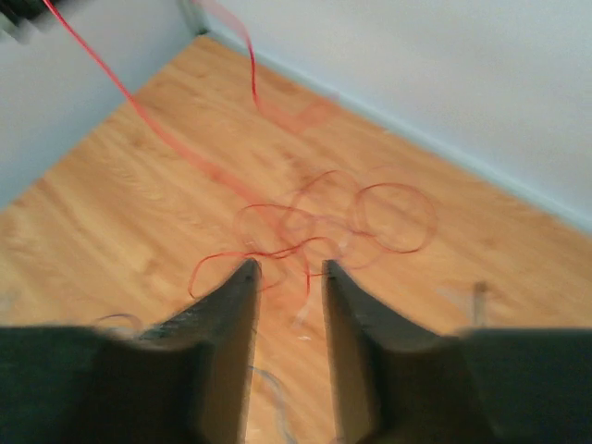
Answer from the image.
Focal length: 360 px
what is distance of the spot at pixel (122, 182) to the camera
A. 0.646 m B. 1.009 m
A. 0.646 m
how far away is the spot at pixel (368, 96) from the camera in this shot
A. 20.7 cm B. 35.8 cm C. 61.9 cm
C. 61.9 cm
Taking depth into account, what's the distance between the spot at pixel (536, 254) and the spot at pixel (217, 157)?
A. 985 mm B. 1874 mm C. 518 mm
C. 518 mm
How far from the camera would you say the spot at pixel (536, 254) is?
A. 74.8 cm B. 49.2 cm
B. 49.2 cm
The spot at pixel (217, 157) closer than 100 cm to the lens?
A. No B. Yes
B. Yes
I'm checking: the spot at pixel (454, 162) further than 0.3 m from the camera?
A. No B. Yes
B. Yes
